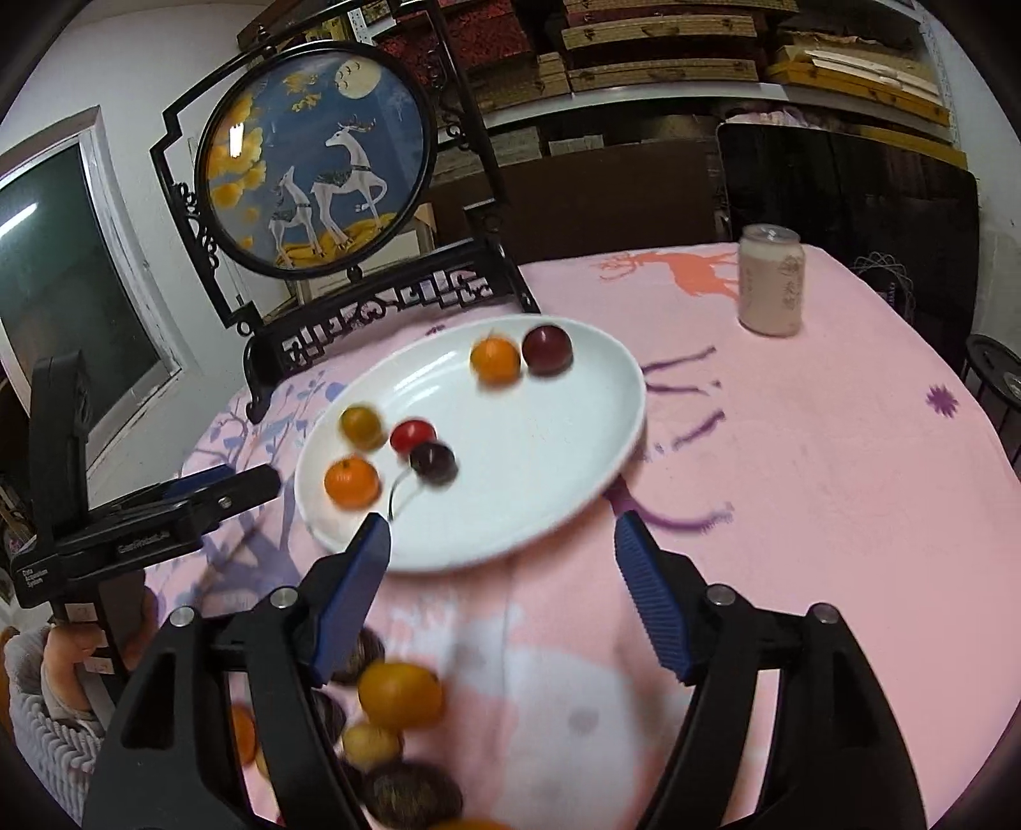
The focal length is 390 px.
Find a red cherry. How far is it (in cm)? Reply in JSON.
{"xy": [409, 433], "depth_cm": 26.7}
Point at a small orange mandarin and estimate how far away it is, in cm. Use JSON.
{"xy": [352, 479], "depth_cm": 24.4}
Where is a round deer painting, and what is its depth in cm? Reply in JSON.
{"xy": [317, 150], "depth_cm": 34.1}
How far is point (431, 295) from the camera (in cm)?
47.5
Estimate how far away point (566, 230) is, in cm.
103.9
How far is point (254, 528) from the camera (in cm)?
27.3
